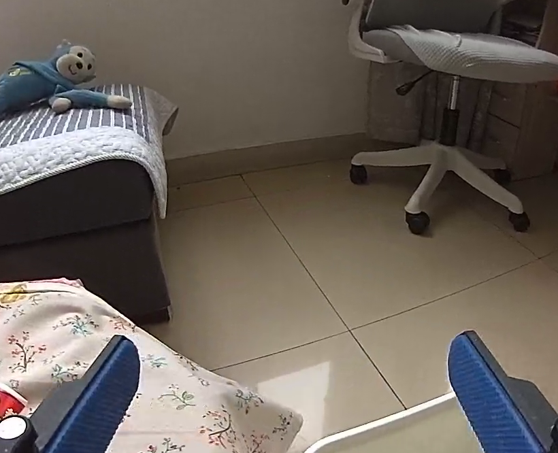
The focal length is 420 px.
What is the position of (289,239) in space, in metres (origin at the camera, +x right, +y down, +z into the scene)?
(0.026, 0.033, 1.046)

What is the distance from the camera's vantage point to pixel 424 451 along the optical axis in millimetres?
360

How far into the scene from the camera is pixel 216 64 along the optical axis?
46.40 inches

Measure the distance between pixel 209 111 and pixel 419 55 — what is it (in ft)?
2.157

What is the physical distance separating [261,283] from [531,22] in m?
1.230

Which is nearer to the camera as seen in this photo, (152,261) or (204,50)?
(152,261)

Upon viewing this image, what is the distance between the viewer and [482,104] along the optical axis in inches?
51.99

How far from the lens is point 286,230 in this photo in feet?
3.547

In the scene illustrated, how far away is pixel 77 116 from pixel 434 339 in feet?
2.609

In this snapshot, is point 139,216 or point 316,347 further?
point 316,347

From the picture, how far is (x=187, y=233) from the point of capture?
3.529ft

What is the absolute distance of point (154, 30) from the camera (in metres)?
1.061

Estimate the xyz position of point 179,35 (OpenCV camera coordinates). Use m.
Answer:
(-0.287, -0.548, 1.095)

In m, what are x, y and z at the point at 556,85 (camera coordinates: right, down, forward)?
(0.973, -0.501, 1.182)

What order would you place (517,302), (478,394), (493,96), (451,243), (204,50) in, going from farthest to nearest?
(493,96), (204,50), (451,243), (517,302), (478,394)

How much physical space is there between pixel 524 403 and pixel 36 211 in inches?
26.12

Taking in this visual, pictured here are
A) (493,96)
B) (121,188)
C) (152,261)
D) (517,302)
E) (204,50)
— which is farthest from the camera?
(493,96)

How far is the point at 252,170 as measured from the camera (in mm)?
1379

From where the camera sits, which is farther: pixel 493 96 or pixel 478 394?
pixel 493 96

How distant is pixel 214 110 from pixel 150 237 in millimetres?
679

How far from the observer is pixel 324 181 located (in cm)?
131.8

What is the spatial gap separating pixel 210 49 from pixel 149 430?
1084 millimetres

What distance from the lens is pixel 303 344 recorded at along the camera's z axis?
0.753 meters
